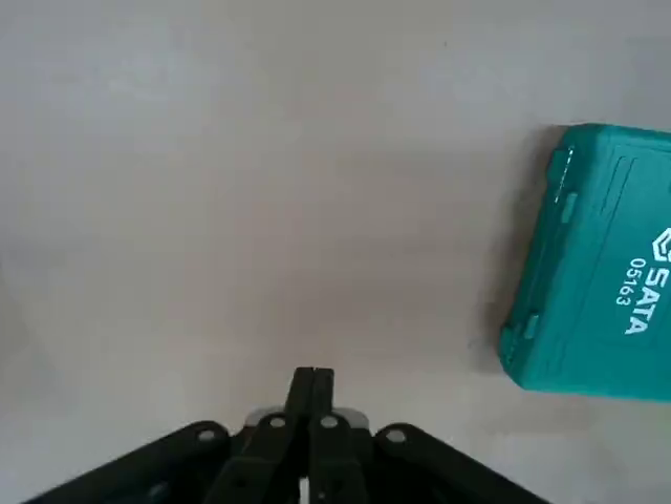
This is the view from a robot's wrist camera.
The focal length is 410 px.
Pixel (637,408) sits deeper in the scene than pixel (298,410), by 562mm.
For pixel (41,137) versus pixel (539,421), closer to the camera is pixel (41,137).
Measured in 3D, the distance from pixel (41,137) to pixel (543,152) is 586mm.
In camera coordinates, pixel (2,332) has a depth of 507mm.
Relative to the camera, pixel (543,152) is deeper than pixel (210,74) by 72mm.
